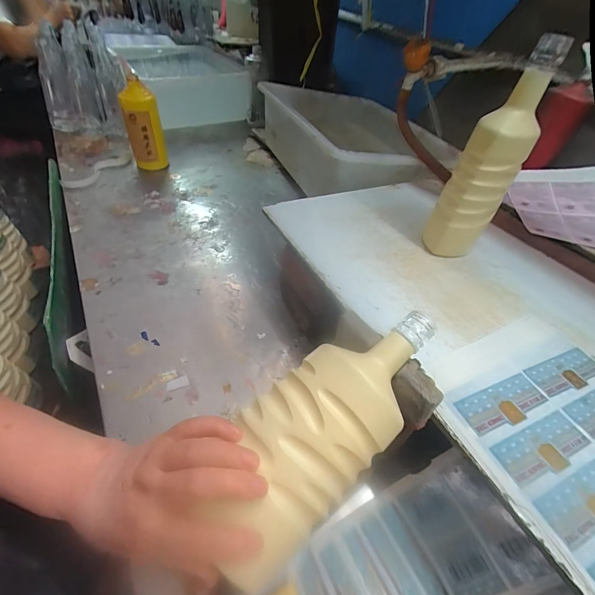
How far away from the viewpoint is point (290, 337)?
0.494m

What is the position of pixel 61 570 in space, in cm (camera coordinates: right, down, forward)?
(-18.5, 21.4, 24.9)

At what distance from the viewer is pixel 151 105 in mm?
646

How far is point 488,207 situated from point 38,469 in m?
0.548

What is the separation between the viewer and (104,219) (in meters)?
0.635

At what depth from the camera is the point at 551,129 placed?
58.9cm

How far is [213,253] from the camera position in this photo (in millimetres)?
602

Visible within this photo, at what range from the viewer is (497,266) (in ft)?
1.534

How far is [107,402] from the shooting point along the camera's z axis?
39.7cm

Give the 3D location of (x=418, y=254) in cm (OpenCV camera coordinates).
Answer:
(17.9, -6.4, 47.2)

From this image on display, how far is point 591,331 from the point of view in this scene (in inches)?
15.13

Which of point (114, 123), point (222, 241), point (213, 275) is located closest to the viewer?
point (213, 275)

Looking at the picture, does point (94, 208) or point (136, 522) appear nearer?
point (136, 522)

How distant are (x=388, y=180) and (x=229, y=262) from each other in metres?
0.359

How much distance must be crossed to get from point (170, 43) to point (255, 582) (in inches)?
43.03

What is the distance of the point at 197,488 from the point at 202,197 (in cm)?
64.1

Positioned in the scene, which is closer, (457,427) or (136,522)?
(136,522)

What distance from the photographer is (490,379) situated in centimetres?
32.2

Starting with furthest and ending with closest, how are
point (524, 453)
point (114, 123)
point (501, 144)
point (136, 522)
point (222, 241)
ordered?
point (114, 123) > point (222, 241) > point (501, 144) > point (524, 453) > point (136, 522)

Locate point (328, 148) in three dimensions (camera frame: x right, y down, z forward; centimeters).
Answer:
(5.6, -26.9, 57.2)

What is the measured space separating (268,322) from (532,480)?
0.363 meters

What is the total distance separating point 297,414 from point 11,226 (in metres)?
0.889

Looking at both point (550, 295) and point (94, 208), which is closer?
point (550, 295)
